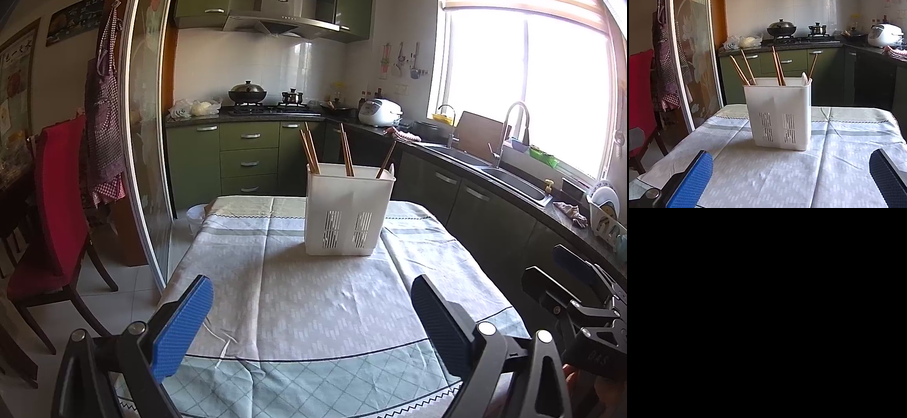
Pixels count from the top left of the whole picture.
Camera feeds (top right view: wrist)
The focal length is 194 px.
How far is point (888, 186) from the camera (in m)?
0.084
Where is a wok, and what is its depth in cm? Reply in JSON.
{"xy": [782, 29], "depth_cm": 190.7}
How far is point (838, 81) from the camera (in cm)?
202.0
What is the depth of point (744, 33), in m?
2.229
